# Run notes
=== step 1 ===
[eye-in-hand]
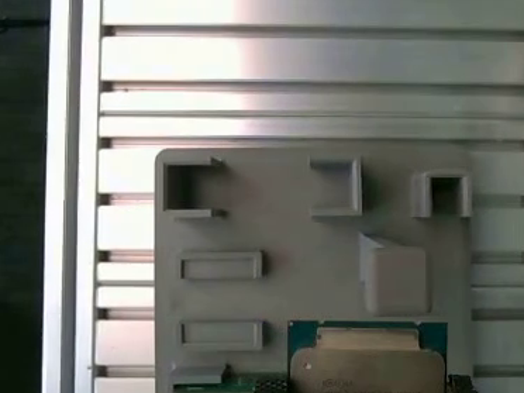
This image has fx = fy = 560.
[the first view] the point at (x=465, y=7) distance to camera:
15.1 in
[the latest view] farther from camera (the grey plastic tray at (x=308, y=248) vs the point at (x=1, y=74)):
The point at (x=1, y=74)
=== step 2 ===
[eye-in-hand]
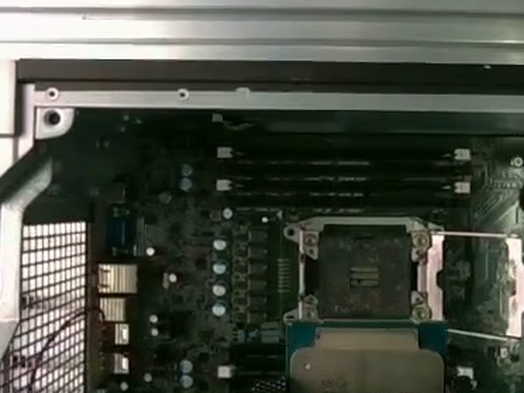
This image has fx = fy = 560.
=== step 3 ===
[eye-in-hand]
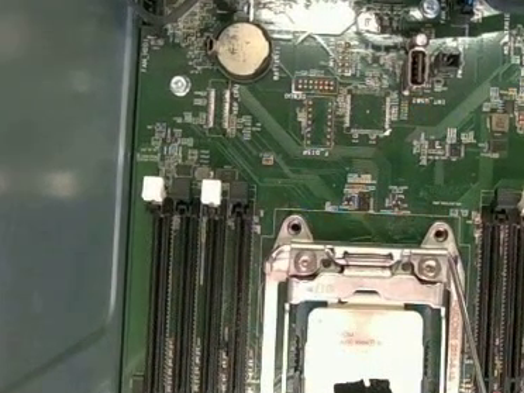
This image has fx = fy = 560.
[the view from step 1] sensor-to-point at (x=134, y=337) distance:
15.9 in
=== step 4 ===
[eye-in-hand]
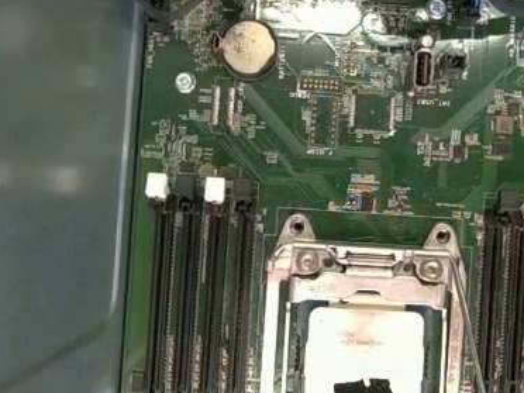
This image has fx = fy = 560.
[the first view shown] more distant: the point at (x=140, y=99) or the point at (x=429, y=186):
The point at (x=140, y=99)
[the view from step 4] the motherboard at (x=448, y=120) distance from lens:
8.2 in
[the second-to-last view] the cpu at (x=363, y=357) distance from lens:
8.0 in
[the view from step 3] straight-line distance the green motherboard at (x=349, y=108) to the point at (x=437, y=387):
4.3 in
